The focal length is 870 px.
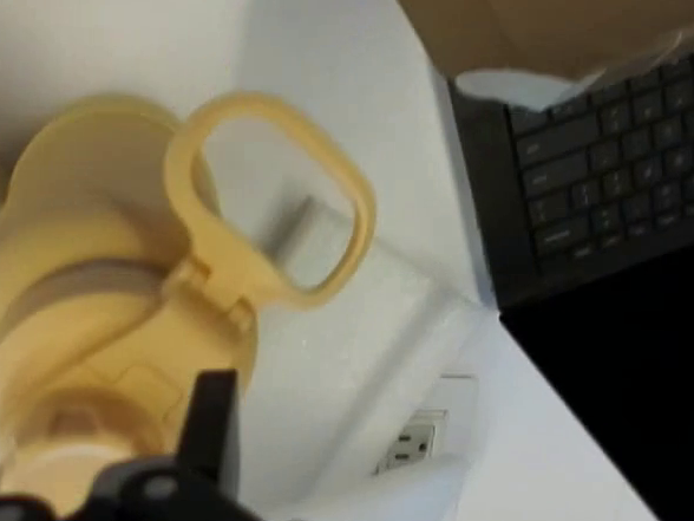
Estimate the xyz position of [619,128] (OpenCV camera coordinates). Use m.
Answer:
(0.150, -0.073, 0.493)

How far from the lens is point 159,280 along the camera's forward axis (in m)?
0.236

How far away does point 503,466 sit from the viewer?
57.5 cm

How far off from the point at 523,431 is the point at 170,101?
1.023 ft

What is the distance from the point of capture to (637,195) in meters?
0.511

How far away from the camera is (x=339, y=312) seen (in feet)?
1.638

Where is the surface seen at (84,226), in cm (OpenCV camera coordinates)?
(-7.7, -1.0, 25.2)

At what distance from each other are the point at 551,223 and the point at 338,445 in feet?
0.607

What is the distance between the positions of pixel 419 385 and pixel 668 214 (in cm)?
17.8

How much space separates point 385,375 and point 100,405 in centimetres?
32.5

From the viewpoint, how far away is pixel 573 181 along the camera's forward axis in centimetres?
49.8

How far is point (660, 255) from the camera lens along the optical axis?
0.530 metres

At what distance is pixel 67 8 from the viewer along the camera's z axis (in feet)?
1.334

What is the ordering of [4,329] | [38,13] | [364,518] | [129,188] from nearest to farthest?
[4,329], [129,188], [38,13], [364,518]

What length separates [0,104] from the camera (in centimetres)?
41.2

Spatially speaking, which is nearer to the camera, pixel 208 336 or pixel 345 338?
pixel 208 336

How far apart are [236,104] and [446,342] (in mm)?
311

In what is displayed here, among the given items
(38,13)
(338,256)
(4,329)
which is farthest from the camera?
(338,256)

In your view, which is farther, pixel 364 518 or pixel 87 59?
pixel 364 518

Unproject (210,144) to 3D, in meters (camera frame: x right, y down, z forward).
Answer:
(-0.070, -0.059, 0.445)

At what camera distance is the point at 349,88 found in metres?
0.455

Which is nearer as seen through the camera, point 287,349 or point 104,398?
point 104,398

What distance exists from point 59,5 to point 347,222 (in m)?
0.178
